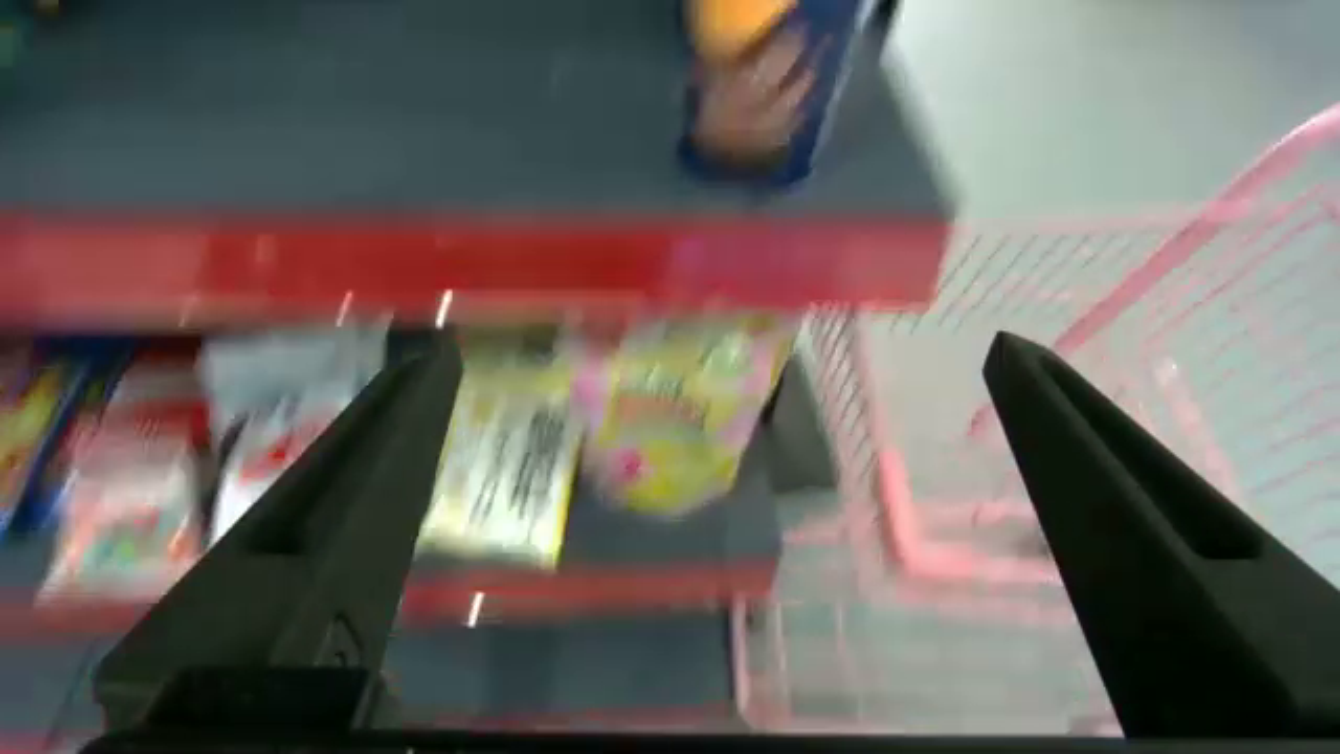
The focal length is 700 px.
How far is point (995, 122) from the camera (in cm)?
205.6
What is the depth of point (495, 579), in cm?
63.3
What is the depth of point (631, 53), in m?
0.377
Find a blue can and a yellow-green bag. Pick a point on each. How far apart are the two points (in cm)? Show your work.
Blue can: at (775, 84), depth: about 25.7 cm
Yellow-green bag: at (671, 409), depth: about 57.9 cm
Difference in the image plane: about 14.0 cm
Depth difference = 57.9 - 25.7 = 32.2 cm
Straight-line distance = sqrt(difference in the image plane^2 + depth difference^2) = sqrt(14.0^2 + 32.2^2) = 35.1 cm
